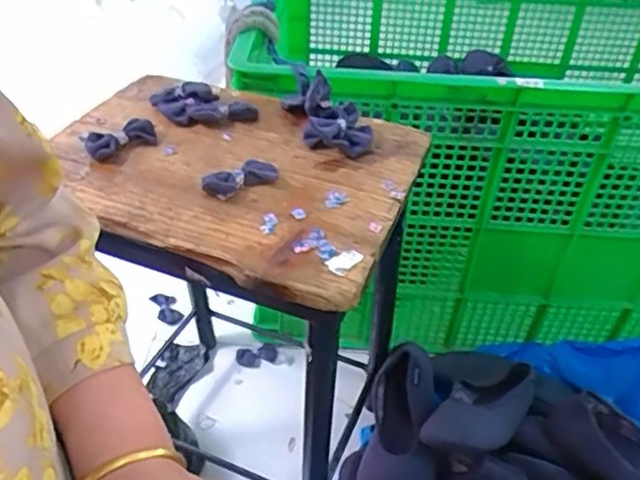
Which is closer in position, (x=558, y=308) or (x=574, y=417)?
(x=574, y=417)

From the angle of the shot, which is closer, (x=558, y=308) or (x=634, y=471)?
(x=634, y=471)

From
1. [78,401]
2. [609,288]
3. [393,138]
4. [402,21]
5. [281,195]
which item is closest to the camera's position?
[78,401]

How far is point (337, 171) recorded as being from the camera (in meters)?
0.613

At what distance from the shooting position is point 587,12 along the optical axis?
53.43 inches

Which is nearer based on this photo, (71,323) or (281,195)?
(71,323)

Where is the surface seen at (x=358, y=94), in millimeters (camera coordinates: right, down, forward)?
(50, -190, 775)

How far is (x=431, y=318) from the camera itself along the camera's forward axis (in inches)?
41.45

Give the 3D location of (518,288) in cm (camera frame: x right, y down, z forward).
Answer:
(32.8, 8.0, 98.3)

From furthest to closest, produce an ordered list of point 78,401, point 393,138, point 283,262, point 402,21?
point 402,21
point 393,138
point 283,262
point 78,401

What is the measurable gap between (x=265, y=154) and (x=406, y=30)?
871 millimetres

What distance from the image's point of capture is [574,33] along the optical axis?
142.2 cm

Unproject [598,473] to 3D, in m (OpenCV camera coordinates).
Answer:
(0.350, 0.294, 0.748)

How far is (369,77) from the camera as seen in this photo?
752mm

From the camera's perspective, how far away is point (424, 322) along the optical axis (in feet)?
3.480

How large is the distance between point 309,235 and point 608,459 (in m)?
0.512

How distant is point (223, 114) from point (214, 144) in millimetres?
52

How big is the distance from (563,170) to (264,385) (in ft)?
1.990

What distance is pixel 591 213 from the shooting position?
35.10 inches

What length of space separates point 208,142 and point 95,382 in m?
0.372

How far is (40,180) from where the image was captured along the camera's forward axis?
34.2 cm

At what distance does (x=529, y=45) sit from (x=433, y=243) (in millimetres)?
771

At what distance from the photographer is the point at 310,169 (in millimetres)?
615
